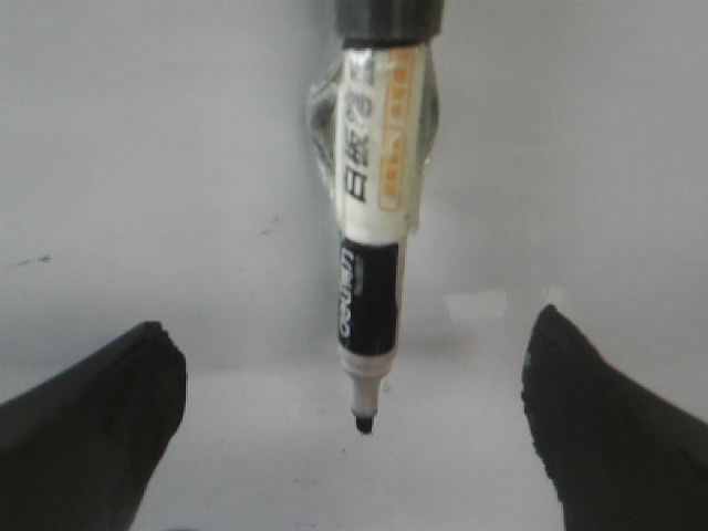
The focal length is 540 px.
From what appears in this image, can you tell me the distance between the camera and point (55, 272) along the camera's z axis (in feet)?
0.47

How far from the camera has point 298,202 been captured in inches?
5.49

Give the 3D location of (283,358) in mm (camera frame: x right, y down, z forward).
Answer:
(-22, 36, 166)

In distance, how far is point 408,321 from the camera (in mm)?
164

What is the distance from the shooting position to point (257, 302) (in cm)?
15.4

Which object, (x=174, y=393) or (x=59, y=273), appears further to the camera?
(x=59, y=273)

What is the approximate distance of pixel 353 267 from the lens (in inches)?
4.81

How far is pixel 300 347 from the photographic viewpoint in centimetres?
16.4

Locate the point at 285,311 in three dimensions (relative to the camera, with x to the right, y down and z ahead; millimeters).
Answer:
(-20, 20, 157)

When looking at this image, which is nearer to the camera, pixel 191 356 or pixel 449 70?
pixel 449 70

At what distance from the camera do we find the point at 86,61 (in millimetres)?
118

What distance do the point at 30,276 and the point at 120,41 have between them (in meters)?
0.07

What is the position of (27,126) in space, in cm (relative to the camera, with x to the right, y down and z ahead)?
(-7.4, -2.6, 12.4)

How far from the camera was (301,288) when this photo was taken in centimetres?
15.3

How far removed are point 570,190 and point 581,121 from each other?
19mm

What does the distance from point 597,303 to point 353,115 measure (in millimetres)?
106

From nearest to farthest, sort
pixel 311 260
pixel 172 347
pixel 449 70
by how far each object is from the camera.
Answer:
pixel 172 347 < pixel 449 70 < pixel 311 260

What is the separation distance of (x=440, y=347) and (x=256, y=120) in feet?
0.30

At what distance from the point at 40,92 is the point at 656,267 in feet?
0.56

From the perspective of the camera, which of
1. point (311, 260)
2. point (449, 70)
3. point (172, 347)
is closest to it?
point (172, 347)

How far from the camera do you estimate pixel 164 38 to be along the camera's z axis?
11.8cm

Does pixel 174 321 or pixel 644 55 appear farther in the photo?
pixel 174 321
